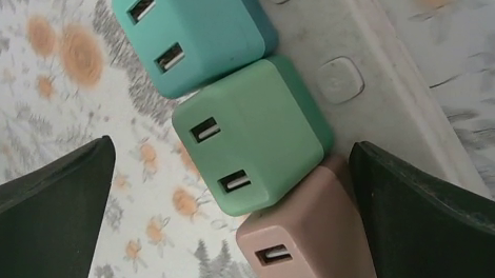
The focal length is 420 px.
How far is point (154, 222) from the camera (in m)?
0.278
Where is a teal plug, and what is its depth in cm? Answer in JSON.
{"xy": [192, 24], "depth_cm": 13.0}
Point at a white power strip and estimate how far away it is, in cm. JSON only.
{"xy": [339, 34], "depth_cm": 14.3}
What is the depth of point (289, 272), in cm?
12.8
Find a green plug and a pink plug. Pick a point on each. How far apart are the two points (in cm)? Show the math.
Green plug: pixel (249, 135), depth ≈ 12.8 cm
Pink plug: pixel (314, 260), depth ≈ 12.4 cm
Difference in the image plane ≈ 4.2 cm
Depth difference = 12.8 - 12.4 = 0.4 cm
Straight-line distance = √(difference in the image plane² + depth difference²) = √(4.2² + 0.4²) = 4.2 cm
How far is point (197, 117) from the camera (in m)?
0.133
